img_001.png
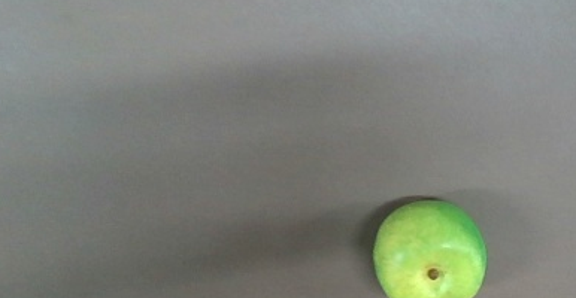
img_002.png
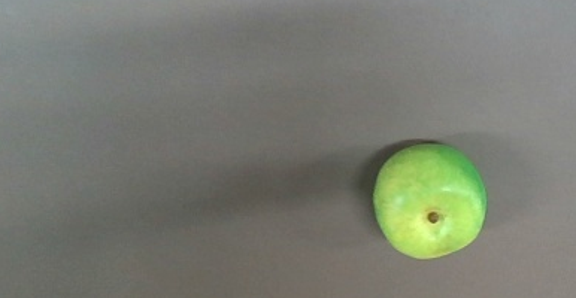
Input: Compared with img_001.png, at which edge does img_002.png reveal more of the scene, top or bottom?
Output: bottom
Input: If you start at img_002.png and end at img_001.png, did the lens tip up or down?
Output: up
